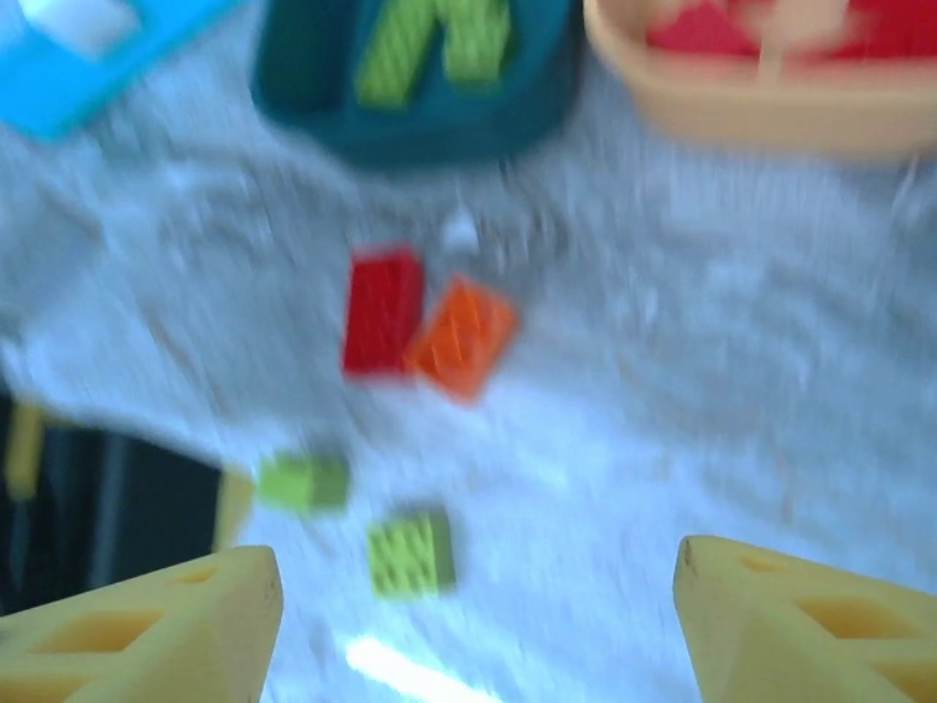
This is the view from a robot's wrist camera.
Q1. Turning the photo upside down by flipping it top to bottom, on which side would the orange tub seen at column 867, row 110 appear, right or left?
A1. right

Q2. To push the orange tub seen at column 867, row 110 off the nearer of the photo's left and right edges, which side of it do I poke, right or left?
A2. left

